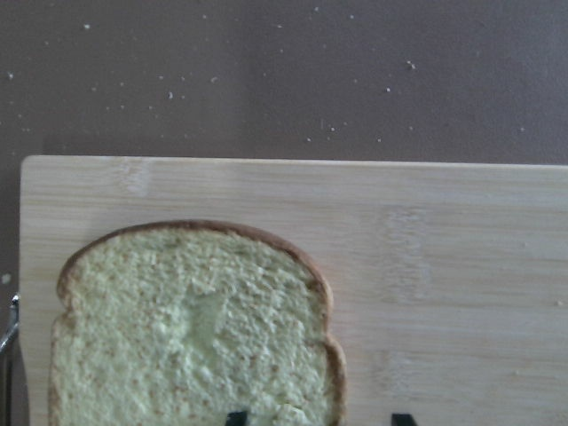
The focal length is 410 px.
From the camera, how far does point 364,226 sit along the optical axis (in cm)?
16.4

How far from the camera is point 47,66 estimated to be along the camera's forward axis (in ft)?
0.628

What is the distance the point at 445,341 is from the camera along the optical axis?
16.4 cm

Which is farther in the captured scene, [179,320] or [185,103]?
[185,103]

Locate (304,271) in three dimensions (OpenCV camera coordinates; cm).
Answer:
(0.7, 2.1, 14.8)

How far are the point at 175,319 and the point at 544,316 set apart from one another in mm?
142

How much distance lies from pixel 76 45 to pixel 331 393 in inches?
7.39

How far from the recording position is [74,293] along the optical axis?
0.506 ft

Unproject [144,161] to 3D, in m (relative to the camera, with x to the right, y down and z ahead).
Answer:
(-0.059, -0.021, 0.172)

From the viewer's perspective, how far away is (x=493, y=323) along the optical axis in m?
0.162

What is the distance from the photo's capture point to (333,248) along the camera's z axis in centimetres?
16.6

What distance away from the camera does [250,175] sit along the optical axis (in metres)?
0.168

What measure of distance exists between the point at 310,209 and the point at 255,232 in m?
0.028

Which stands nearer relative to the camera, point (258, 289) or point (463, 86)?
point (258, 289)

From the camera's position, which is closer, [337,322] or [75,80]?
[337,322]

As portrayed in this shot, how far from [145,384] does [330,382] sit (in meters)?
0.069

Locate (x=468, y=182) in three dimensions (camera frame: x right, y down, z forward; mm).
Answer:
(71, -11, 160)

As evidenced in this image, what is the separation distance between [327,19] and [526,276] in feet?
0.440

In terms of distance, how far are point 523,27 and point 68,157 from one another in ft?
0.653

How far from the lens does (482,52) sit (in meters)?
0.173

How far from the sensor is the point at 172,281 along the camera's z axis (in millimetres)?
151
